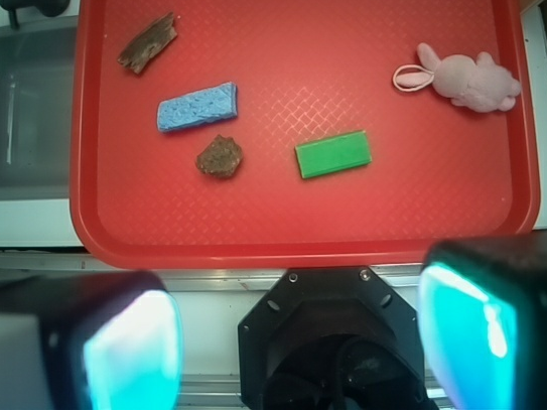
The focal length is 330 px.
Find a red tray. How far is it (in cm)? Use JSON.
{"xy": [305, 19], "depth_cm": 31.0}
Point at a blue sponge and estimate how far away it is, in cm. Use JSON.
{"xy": [210, 105], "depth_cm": 27.9}
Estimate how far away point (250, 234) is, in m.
0.29
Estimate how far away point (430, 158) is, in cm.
30.0
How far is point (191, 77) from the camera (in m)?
0.30
